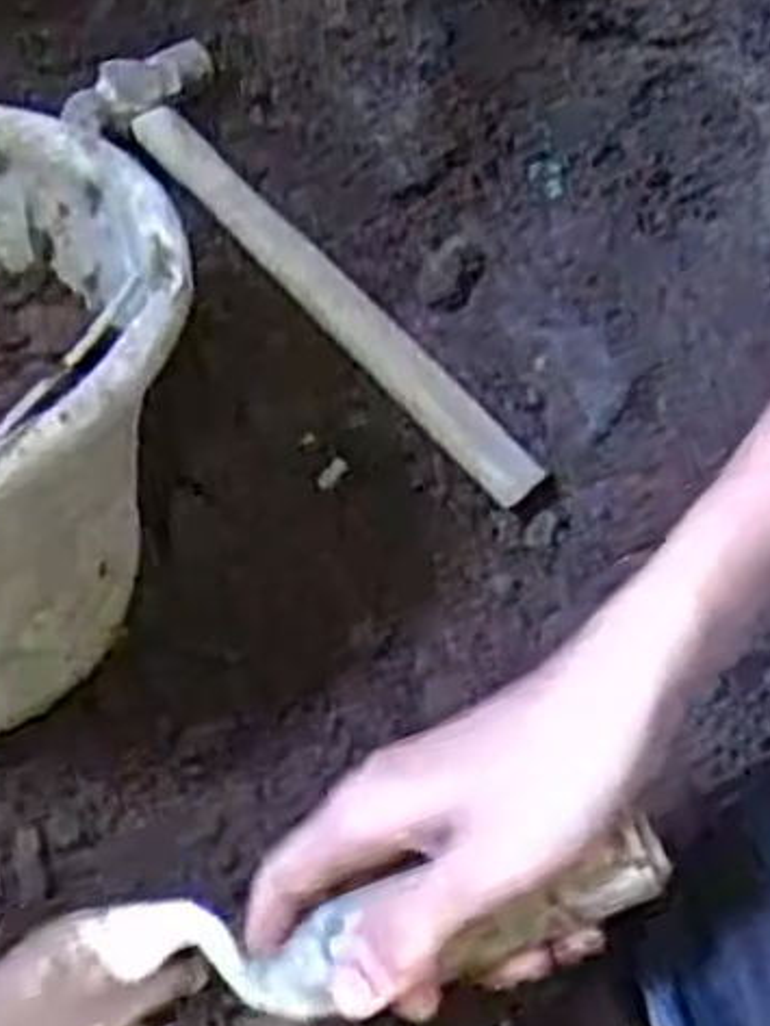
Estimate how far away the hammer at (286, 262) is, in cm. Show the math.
Opposite edges: (95, 74), (548, 480)
Physical span across the line of sight: about 26.1 cm
Span in pixels = sqrt((548 - 95)^2 + (480 - 74)^2) = 608 px
Focal length: about 1520 px
Distance from the camera = focal length * physical span / span in pixels = 1520 * 26.1 / 608 = 65.2 cm
